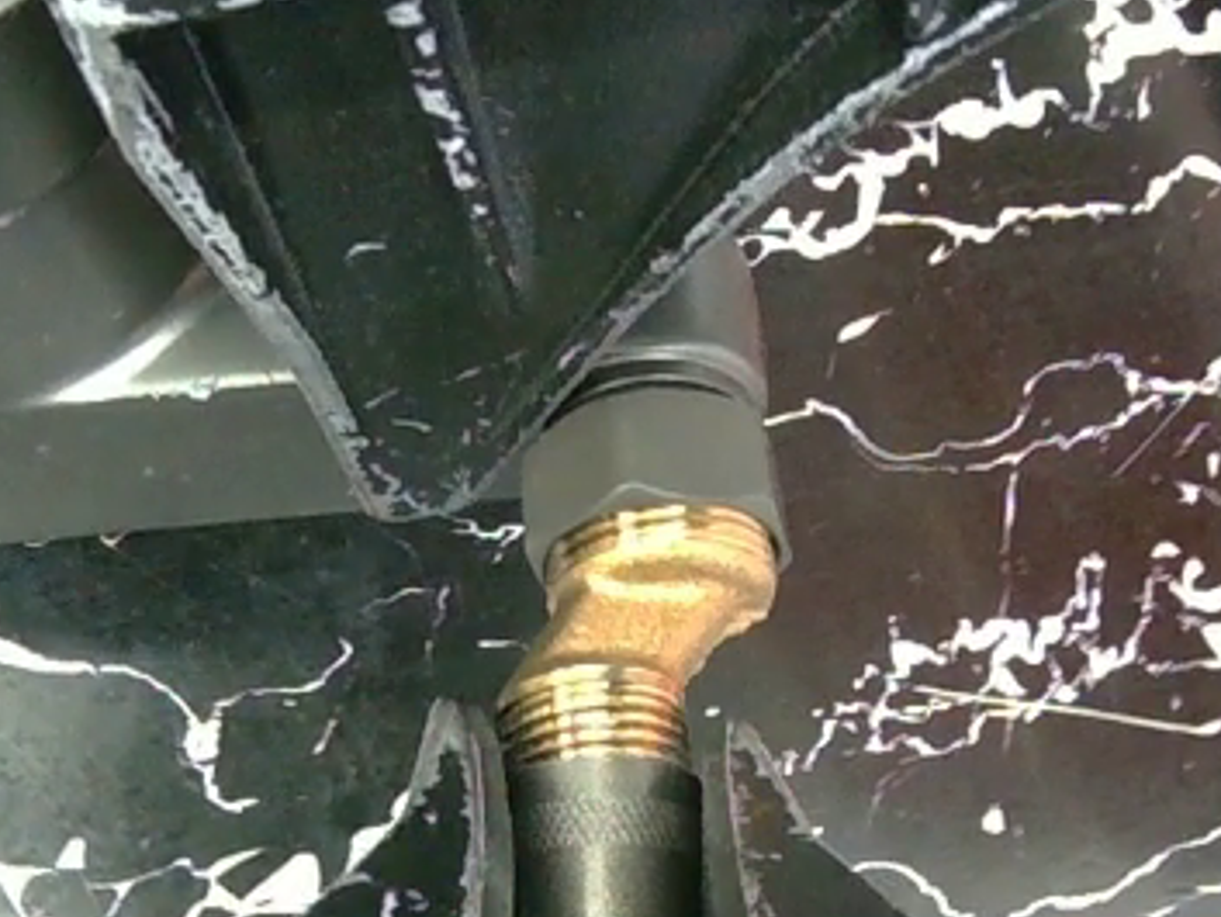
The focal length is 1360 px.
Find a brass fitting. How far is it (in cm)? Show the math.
Pixel: (655, 586)
Endpoints: (603, 752), (684, 505)
Size in the image = sqrt((684 - 603)^2 + (752 - 505)^2) = 260 px
True size ≈ 2.7 cm
Depth = focal length * true size / size in the image = 1360 * 2.7 / 260 = 14.1 cm
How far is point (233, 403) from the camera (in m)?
0.157
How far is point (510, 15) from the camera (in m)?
0.106
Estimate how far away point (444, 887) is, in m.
0.096
